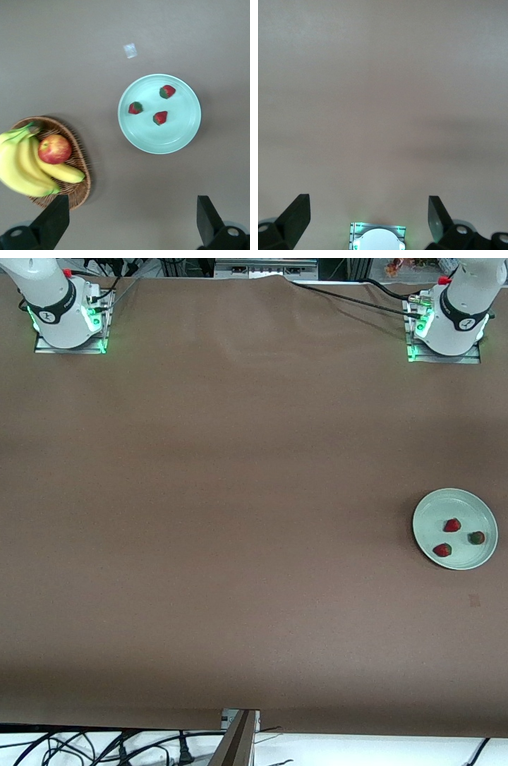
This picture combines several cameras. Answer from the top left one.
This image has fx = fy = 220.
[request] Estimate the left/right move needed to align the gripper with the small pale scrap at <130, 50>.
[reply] left 0.031 m
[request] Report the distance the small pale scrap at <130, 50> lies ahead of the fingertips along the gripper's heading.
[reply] 0.369 m
